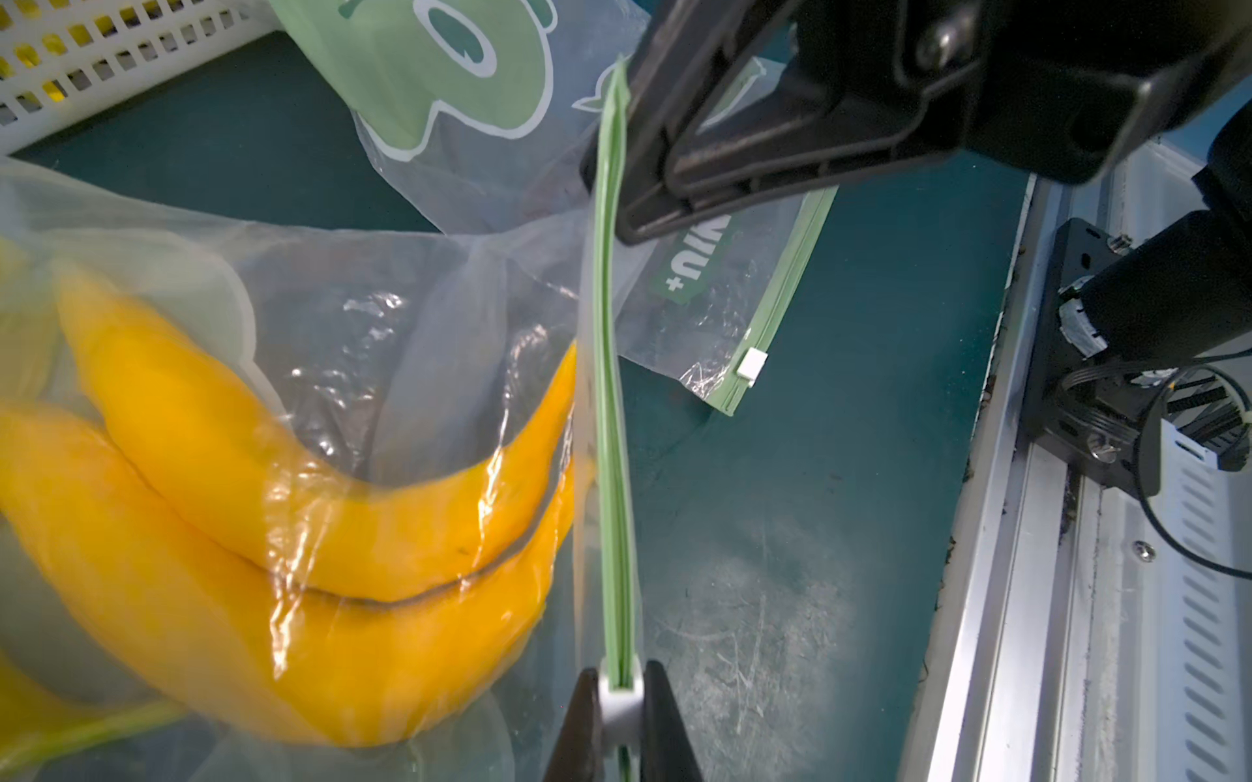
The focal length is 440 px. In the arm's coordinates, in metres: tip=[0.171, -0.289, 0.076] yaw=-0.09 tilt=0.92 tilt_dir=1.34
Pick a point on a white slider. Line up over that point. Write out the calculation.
White slider: pixel (621, 708)
Spot straight below the gripper: (620, 652)
Error right in the image ≈ -0.002 m
Error up in the image ≈ -0.008 m
Image right, in the arm's axes = (cos(yaw), sin(yaw)) = (cos(-0.09), sin(-0.09)) = (0.996, -0.090)
Image up, in the arm's axes = (-sin(yaw), cos(yaw)) = (0.090, 0.996)
Move = error right · image right + error up · image up = -0.002 · (0.996, -0.090) + (-0.008) · (0.090, 0.996) = (-0.003, -0.008) m
Target = tip + move = (0.171, -0.289) + (-0.003, -0.008) = (0.168, -0.297) m
Distance to move = √((-0.003)² + (-0.008)²) = 0.009 m
Lined up to begin with (within 0.02 m)? 0.009 < 0.02, so yes
